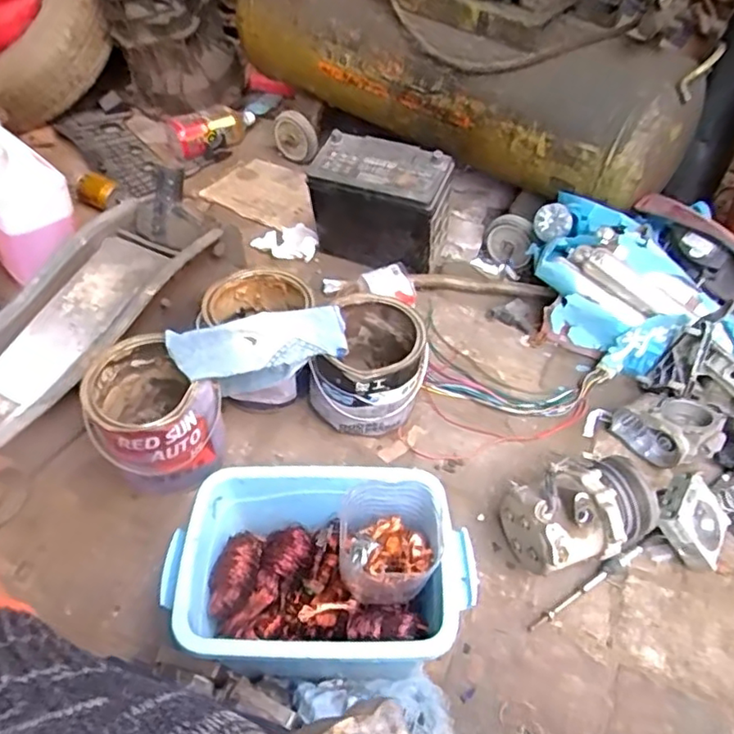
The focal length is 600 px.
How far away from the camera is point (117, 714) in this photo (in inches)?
5.52

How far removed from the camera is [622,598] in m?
0.708

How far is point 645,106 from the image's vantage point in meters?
0.867

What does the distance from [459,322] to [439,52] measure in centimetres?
46.9

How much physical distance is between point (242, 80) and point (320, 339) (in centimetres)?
112.5

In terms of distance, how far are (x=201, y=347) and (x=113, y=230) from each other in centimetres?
37.9

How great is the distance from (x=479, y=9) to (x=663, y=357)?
0.628 meters

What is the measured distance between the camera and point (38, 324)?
92.6 cm

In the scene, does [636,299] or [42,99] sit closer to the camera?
[636,299]

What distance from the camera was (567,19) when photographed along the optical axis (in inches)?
37.71

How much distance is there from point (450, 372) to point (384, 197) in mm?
307

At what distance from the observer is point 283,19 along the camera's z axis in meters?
1.249

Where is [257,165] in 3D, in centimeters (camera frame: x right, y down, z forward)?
(-25.7, -47.3, 141.8)

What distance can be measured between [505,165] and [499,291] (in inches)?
8.81

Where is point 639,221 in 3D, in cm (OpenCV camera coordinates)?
(42.6, -22.7, 94.3)

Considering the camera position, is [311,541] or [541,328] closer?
[311,541]

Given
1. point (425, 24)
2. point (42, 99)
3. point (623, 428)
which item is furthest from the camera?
point (42, 99)

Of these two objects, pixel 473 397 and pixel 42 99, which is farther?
pixel 42 99

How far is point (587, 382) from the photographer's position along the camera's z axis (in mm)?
919

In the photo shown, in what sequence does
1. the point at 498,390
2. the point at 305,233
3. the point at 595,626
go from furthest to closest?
the point at 305,233
the point at 498,390
the point at 595,626

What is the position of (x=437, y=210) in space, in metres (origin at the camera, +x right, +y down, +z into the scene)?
(0.115, -0.256, 0.990)

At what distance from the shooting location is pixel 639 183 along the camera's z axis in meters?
0.925

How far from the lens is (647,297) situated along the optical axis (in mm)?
880
